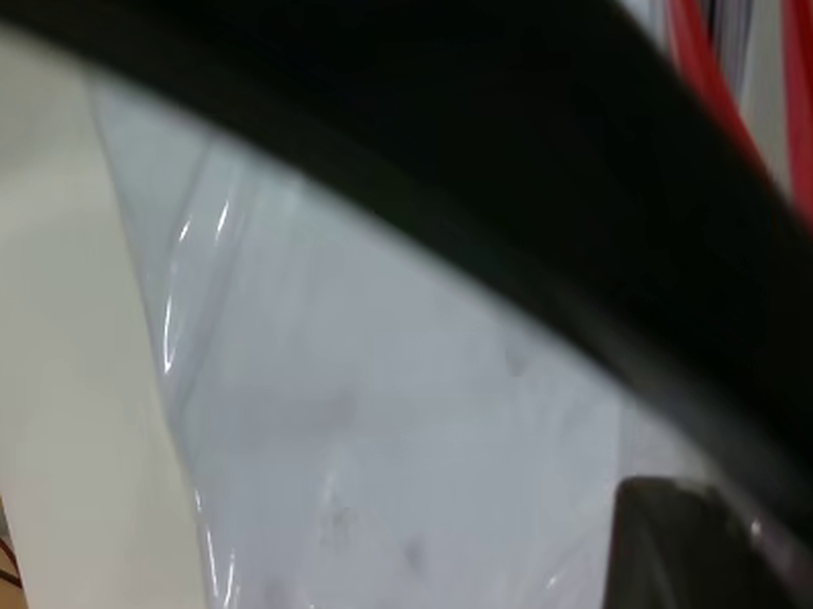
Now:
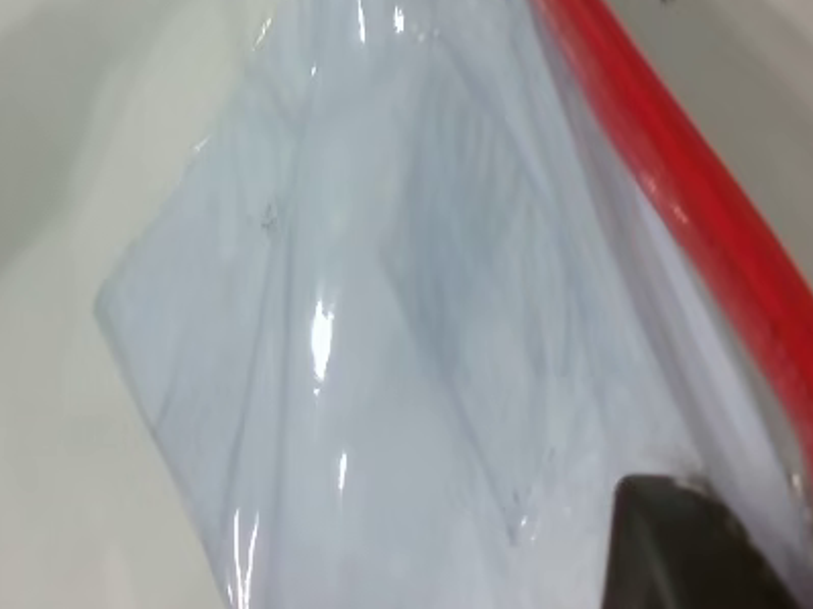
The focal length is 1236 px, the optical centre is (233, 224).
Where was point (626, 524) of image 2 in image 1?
on the gripper
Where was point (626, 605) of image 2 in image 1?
on the gripper
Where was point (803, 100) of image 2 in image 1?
out of view
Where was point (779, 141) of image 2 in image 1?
out of view
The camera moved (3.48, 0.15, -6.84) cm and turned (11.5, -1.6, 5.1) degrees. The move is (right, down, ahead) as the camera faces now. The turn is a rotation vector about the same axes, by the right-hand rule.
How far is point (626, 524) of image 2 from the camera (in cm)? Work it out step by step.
Match in image 1: it moves with the camera, so can't triangulate
Depth by eye ≈ 12.1 cm
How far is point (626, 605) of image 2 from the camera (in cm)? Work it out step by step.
Match in image 1: it moves with the camera, so can't triangulate
Depth by eye ≈ 11.9 cm
